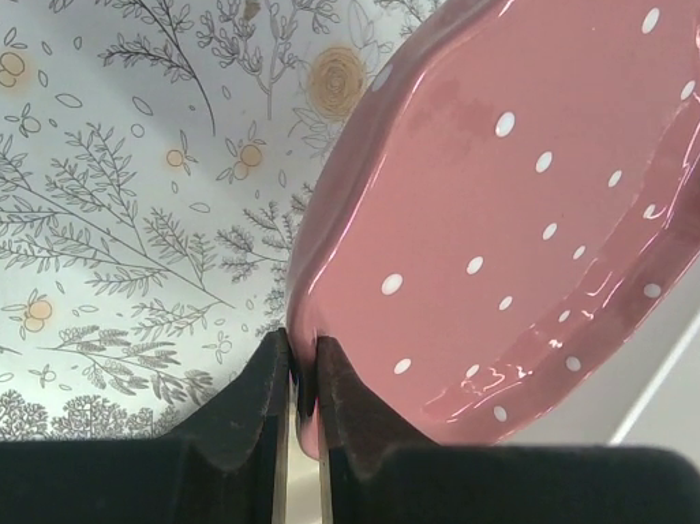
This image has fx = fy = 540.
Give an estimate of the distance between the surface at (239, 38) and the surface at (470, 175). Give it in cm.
I get 16.8 centimetres.
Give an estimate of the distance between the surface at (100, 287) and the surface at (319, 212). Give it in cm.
I get 17.6 centimetres.
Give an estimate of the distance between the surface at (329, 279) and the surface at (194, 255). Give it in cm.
I get 16.7 centimetres.
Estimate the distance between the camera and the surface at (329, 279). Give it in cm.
I'd say 13.7 centimetres.
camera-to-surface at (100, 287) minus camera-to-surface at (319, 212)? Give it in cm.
It's 12.8 centimetres deeper.
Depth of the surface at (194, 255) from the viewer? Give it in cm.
Around 28.4 centimetres.
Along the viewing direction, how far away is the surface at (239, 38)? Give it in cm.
Around 26.3 centimetres.
